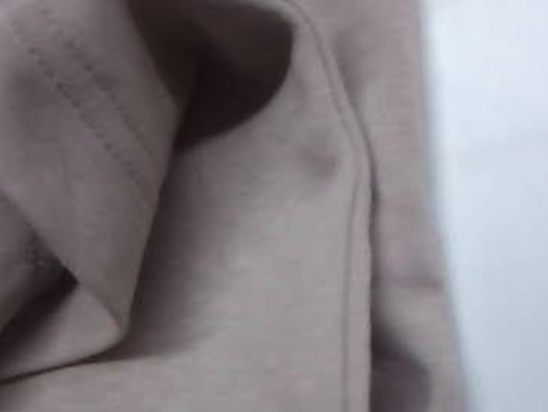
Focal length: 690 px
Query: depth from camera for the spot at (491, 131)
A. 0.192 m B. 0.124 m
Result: B.
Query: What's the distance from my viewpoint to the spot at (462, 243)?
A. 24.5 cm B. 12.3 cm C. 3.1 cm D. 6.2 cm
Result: B.
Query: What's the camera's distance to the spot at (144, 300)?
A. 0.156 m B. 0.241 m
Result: A.
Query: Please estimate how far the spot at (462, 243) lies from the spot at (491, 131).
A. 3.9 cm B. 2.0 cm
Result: B.
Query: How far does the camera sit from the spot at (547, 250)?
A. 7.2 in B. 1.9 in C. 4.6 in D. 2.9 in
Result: C.
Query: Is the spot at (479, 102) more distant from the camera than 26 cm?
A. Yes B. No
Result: B.
